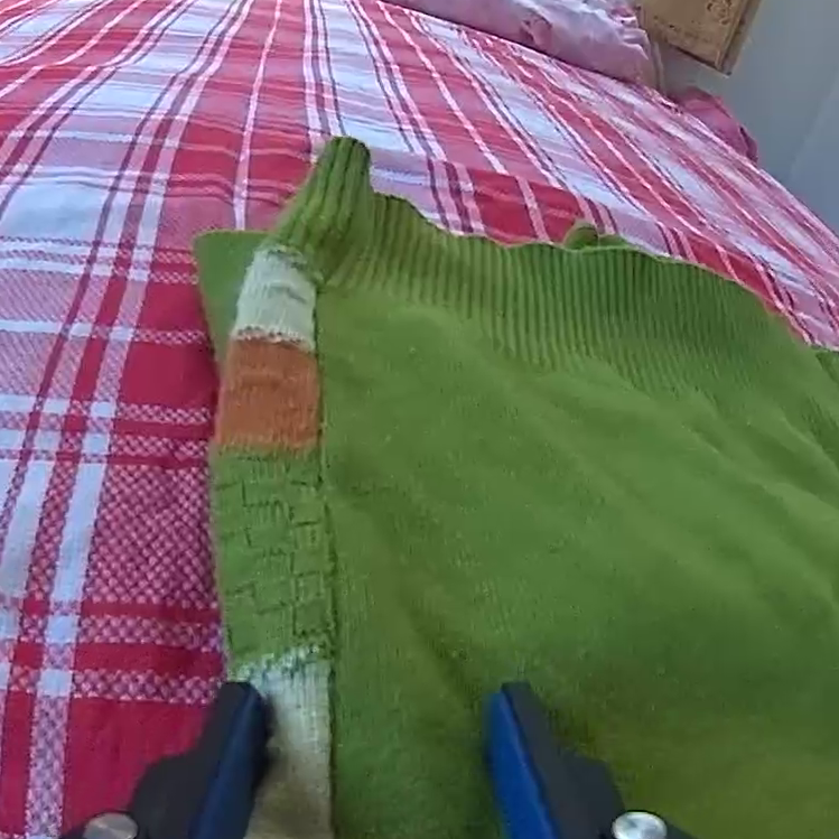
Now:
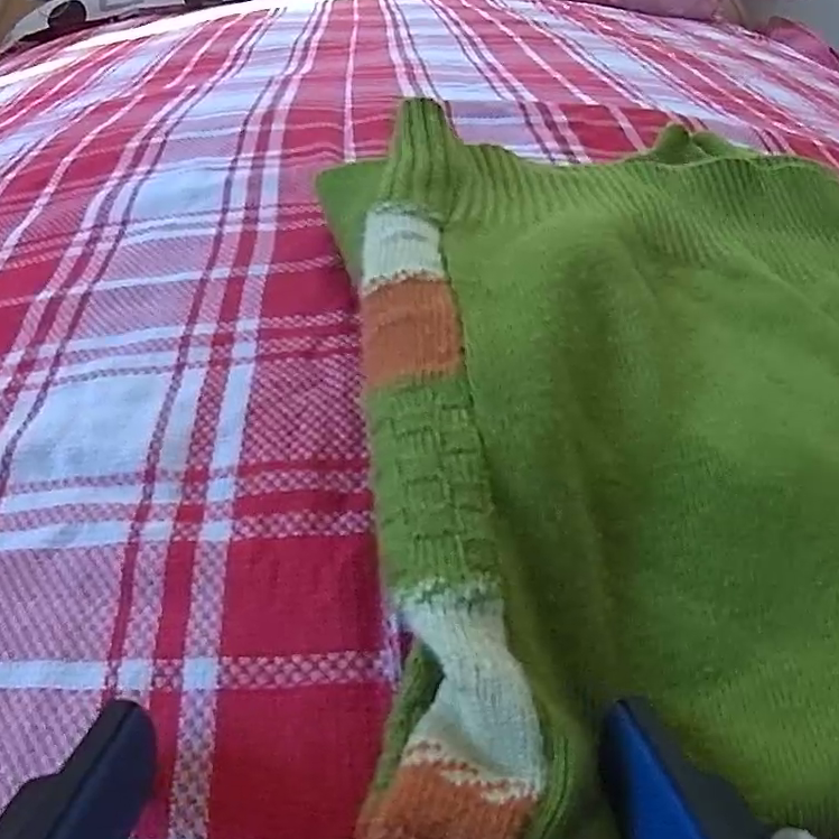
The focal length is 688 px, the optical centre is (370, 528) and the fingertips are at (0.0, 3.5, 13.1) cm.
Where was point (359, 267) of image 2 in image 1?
[230, 323]
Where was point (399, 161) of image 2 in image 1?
[304, 207]
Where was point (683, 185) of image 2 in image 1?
[573, 275]
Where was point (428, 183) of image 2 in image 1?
[323, 239]
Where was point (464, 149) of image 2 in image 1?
[369, 208]
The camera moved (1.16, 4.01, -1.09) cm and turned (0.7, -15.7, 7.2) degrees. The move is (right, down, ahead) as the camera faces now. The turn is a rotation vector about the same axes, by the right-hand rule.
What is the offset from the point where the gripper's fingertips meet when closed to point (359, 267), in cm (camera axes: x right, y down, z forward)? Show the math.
Same point in image 1: (230, 323)
Lens distortion: too large to triangulate
Depth by eye ≈ 20.9 cm
Right of the camera ≈ -0.4 cm
Down from the camera ≈ -8.4 cm
From the fingertips = (right, down, depth) − fingertips = (-0.4, -8.4, 20.9) − (0.0, 3.5, 13.1) = (-0.4, -11.9, 7.8) cm
Would the fingertips close on that exact spot? no
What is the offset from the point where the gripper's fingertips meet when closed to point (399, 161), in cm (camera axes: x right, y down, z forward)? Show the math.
Same point in image 1: (304, 207)
Lens distortion: too large to triangulate
Depth by eye ≈ 21.6 cm
Right of the camera ≈ 1.0 cm
Down from the camera ≈ -12.8 cm
From the fingertips = (right, down, depth) − fingertips = (1.0, -12.8, 21.6) − (0.0, 3.5, 13.1) = (1.0, -16.3, 8.5) cm
Would the fingertips close on that exact spot? no
